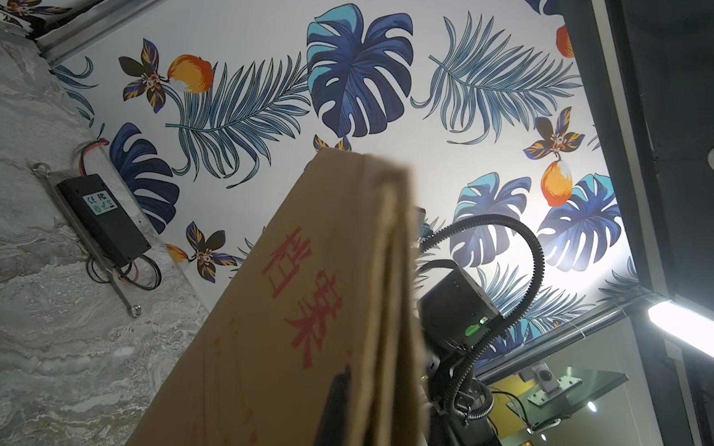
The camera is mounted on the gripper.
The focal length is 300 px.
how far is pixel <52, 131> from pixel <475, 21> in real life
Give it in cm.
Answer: It's about 77.5cm.
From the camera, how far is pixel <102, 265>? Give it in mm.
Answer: Approximately 454mm.
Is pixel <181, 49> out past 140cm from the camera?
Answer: No.
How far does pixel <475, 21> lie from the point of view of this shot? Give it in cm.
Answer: That's 61.5cm.
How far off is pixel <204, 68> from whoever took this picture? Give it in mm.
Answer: About 611mm from the camera.
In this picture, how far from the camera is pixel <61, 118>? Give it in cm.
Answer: The depth is 50.7cm.
